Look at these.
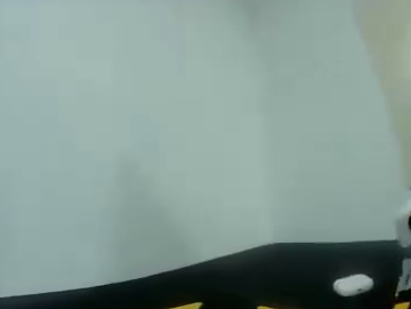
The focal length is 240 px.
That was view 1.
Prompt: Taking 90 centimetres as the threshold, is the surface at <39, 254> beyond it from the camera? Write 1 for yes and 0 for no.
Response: 0

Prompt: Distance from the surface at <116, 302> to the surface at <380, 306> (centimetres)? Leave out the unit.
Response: 40.8

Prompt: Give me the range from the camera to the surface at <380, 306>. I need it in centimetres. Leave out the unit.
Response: 19.2

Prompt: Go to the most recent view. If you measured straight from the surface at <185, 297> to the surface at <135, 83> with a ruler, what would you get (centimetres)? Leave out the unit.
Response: 56.5

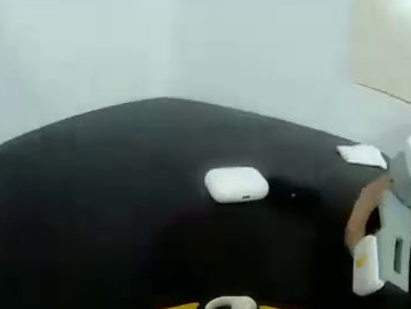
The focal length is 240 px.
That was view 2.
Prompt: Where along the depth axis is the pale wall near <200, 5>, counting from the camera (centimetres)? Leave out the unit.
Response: 61.7

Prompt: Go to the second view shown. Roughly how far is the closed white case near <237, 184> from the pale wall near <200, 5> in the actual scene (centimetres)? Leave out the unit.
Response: 61.9

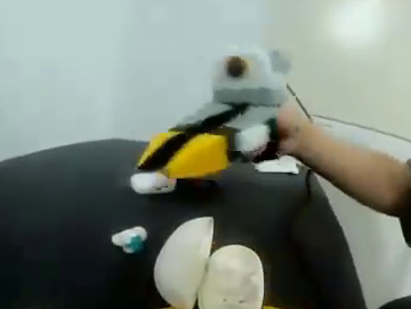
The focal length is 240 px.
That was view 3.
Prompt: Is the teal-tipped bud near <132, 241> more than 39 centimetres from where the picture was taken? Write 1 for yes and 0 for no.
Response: 0

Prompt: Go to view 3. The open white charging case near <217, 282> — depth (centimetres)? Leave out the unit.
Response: 9.5

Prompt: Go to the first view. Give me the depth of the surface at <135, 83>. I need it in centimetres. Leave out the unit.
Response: 66.2

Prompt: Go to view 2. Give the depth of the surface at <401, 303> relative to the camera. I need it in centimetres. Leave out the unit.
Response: 7.1

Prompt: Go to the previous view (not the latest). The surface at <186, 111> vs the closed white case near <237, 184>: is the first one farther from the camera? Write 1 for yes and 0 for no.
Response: 1

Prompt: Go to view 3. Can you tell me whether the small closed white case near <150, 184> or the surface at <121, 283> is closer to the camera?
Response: surface at <121, 283>

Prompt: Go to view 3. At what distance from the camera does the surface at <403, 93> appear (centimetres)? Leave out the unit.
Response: 50.9

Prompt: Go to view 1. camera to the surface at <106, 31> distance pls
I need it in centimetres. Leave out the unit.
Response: 63.6

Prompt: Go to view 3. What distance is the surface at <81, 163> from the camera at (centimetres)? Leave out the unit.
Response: 43.7

